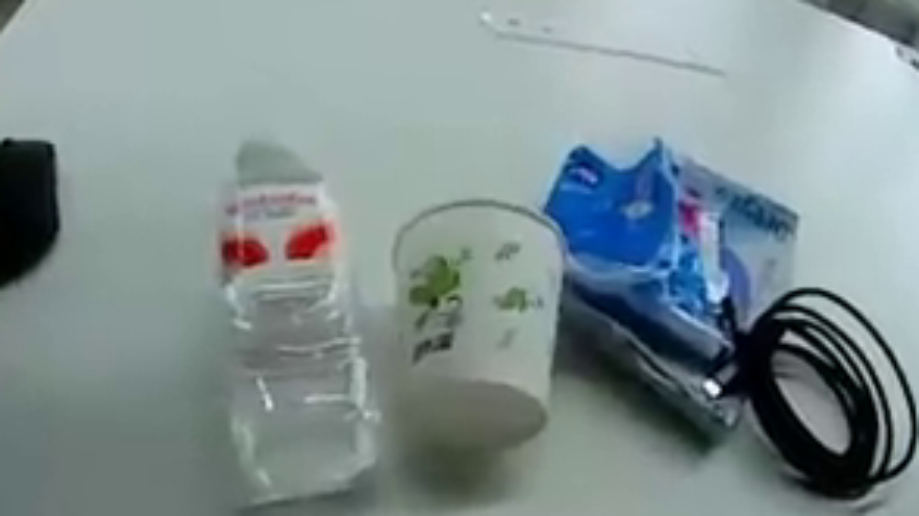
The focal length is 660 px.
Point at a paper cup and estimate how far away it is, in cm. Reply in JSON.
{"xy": [476, 261], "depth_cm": 23.9}
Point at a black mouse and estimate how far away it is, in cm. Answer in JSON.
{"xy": [4, 211], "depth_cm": 24.5}
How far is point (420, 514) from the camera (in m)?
0.232
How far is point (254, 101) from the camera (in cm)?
39.3
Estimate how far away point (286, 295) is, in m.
0.224
